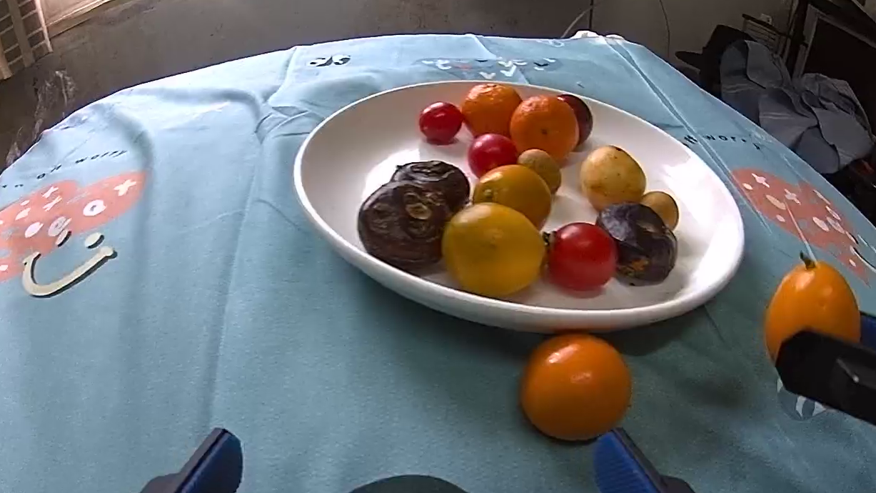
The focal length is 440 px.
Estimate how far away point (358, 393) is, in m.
0.16
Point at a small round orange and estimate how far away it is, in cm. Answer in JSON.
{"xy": [577, 380], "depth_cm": 13.2}
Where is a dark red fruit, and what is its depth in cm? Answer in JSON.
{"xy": [580, 251], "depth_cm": 17.5}
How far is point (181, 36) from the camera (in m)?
0.78
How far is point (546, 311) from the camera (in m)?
0.14
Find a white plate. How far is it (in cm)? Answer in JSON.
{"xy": [354, 151], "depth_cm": 25.8}
